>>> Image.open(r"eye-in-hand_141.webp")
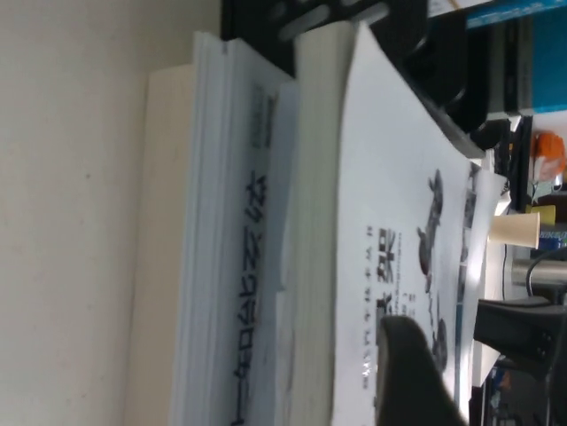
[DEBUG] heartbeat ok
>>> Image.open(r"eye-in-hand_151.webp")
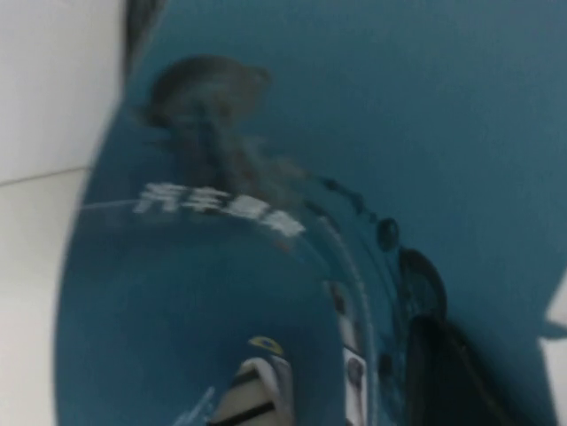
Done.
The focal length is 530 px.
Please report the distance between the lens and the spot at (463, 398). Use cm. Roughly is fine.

8 cm.

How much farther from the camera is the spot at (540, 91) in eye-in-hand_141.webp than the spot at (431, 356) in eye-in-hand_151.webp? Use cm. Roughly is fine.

24 cm.

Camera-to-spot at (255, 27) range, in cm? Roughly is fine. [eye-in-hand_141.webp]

23 cm.

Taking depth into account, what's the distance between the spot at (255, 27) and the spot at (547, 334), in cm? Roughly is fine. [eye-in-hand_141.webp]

30 cm.

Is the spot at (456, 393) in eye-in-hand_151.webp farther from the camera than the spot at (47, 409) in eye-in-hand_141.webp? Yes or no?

No.

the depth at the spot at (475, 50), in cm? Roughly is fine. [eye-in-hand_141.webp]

35 cm.

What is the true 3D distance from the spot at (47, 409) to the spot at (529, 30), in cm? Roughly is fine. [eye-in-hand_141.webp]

33 cm.

